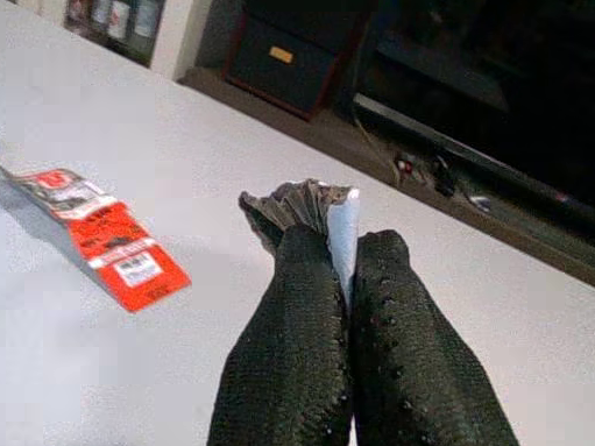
Q: Need to know if the small silvery-white scrap at (317,202) is further from the camera than the spot at (76,334).
Options: No | Yes
A: No
Q: How far does the spot at (42,270) sit from the small silvery-white scrap at (317,202)?
Options: 20in | 10in | 14in | 7in
A: 10in
Q: What depth does the camera see the spot at (42,270) at?
Options: 6in | 23in | 11in
A: 11in
